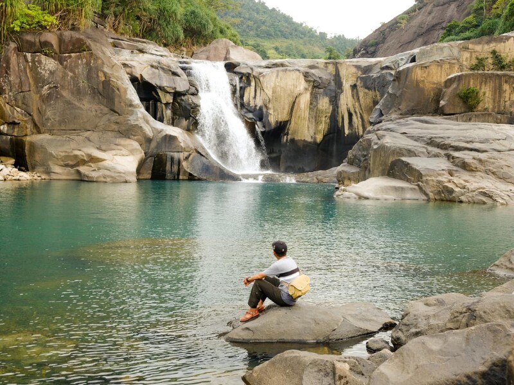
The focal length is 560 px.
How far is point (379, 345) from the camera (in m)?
7.078
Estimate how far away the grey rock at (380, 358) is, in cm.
595.7
